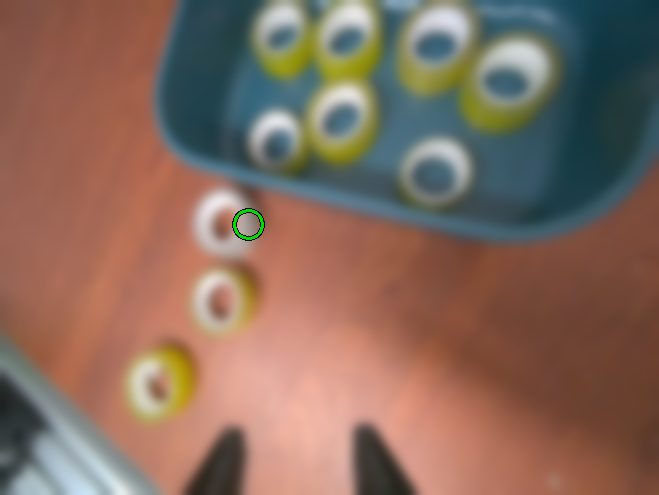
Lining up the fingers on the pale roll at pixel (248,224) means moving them 4 centimetres left and 2 centimetres up.
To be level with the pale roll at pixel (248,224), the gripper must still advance 15 centimetres.
